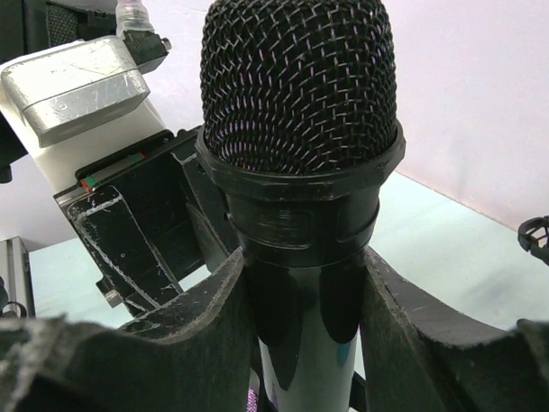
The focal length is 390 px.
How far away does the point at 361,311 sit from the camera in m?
0.115

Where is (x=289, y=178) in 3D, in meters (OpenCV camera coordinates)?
(0.003, -0.006, 0.084)

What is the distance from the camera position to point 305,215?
0.291 ft

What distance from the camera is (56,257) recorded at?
657 millimetres

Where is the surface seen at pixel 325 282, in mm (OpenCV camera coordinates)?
(14, 21, 105)

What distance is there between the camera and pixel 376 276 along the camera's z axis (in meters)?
0.105

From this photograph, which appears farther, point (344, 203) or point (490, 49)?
point (490, 49)

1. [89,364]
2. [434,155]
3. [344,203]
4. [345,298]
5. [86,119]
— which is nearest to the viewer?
[89,364]

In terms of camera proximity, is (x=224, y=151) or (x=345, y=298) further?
(x=345, y=298)

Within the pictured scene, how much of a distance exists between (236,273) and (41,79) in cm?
10.1

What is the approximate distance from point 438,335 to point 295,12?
0.209 feet

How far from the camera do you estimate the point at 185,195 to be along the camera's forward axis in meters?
0.209

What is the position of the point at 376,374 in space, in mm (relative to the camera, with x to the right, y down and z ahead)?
(25, 41, 91)

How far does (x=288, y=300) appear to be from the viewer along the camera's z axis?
0.110m

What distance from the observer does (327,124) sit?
81 mm

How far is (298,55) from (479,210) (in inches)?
29.39

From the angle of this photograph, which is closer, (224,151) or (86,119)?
(224,151)

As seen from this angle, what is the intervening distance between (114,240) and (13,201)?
0.626m

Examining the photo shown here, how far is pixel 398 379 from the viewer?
69 mm

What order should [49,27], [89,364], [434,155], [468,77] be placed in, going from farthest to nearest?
1. [434,155]
2. [468,77]
3. [49,27]
4. [89,364]

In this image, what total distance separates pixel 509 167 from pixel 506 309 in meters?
0.268

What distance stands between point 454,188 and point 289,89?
75.8 cm

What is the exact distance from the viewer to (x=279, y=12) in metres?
0.073
